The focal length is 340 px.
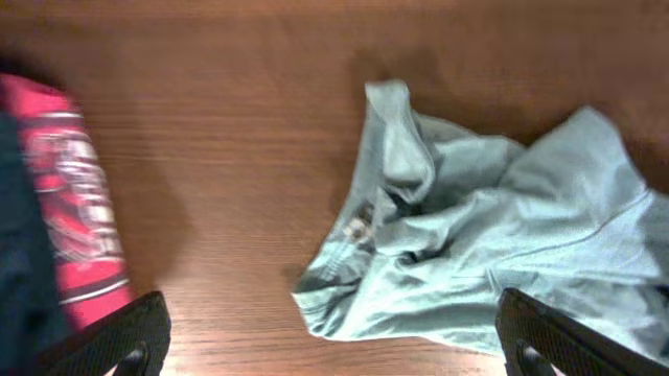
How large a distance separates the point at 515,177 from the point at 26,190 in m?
0.312

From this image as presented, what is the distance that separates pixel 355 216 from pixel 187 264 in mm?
140

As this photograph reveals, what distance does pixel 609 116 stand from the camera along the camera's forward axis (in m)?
0.241

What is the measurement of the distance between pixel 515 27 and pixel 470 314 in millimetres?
210

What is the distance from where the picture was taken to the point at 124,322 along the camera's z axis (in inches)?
3.00

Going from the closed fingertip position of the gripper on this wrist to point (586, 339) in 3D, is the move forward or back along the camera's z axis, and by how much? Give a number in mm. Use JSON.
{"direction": "back", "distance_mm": 31}

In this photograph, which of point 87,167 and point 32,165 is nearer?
point 32,165

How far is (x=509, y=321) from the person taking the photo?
0.089 meters

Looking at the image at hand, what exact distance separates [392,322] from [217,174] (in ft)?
0.576

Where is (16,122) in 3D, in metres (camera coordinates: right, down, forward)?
(-0.192, -0.040, 0.203)

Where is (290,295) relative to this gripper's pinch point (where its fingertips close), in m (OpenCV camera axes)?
(-0.036, 0.052, 0.177)

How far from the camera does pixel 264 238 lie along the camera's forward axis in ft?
0.867

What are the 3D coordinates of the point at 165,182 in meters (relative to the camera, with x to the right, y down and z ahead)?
(-0.130, -0.005, 0.258)

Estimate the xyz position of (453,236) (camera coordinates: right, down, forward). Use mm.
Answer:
(77, 31, 222)

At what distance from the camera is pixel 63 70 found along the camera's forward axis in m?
0.245

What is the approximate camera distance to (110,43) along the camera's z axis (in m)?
0.241

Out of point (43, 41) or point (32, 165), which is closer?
point (32, 165)

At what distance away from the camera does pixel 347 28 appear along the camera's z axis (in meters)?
0.235

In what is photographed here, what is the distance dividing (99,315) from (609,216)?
0.367m

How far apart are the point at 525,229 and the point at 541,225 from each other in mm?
12

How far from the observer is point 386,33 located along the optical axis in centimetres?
23.5

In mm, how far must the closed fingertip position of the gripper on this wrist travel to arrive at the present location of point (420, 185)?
145

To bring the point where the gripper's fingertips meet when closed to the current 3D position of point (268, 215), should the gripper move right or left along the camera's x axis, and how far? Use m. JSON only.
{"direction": "left", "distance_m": 0.051}

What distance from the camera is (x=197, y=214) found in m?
0.262

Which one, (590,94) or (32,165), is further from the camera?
(590,94)
